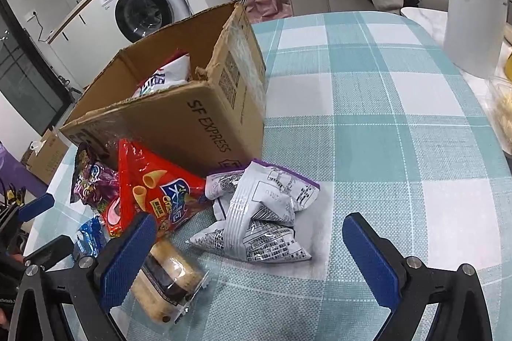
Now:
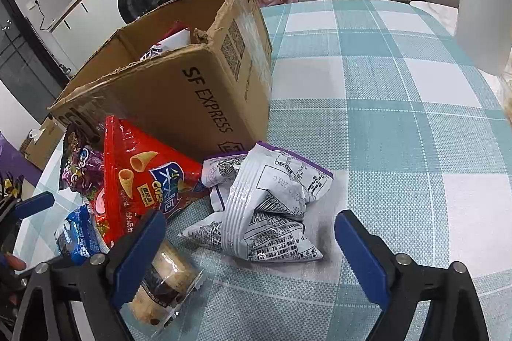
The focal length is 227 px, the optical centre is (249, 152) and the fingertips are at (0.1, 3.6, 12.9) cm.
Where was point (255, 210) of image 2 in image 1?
[252, 219]
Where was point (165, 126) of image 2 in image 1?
[172, 147]
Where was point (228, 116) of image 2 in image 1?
[227, 139]
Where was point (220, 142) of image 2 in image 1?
[220, 160]
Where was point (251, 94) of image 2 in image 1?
[246, 118]
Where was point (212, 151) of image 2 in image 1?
[213, 168]
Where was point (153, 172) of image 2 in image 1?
[163, 188]
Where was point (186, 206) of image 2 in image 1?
[191, 216]
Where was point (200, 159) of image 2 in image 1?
[203, 175]
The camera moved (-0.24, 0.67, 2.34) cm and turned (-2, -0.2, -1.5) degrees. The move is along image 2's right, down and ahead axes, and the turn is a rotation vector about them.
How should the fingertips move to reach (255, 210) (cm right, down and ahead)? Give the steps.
In image 1: (252, 219)
Lens distortion: small
Without the rotation = (252, 219) rotated by (2, 0.2, 1.5) degrees = (251, 211)
Parallax in x = 251 - 255 = -4 px, too small to triangulate
Depth by eye ~ 12.4 cm
Right of the camera ~ 0.4 cm
Down from the camera ~ 3.3 cm
From the fingertips = (right, down, depth) - fingertips = (0.4, 3.3, 12.4) - (0.1, 3.6, 12.9) = (0.3, -0.3, -0.5) cm
Would the fingertips close on that exact spot? yes
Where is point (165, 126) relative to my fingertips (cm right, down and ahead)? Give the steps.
In image 1: (172, 147)
Lens distortion: too large to triangulate
Depth by eye ~ 15.4 cm
Right of the camera ~ -6.0 cm
Down from the camera ~ -1.9 cm
From the fingertips = (right, down, depth) - fingertips = (-6.0, -1.9, 15.4) - (0.1, 3.6, 12.9) = (-6.1, -5.5, 2.5) cm
Would the fingertips close on that exact spot? no
